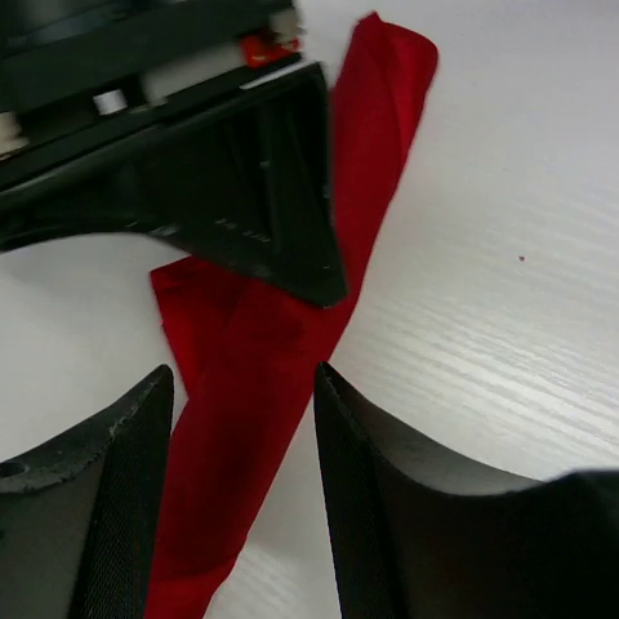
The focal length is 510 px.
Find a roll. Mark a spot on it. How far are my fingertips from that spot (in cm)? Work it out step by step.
Where the fingertips would meet: pixel (238, 375), depth ≈ 14.9 cm
Roll: pixel (250, 388), depth ≈ 18.8 cm
Forward = object depth − fingertip depth = 18.8 − 14.9 = 3.9 cm
Right of the fingertips ≈ 0.4 cm
Down from the fingertips ≈ 1.0 cm
Distance = √(forward² + right² + down²) = √(3.9² + 0.4² + 1.0²) = 4.0 cm
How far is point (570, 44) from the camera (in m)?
0.215
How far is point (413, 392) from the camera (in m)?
0.195
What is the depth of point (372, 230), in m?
0.207
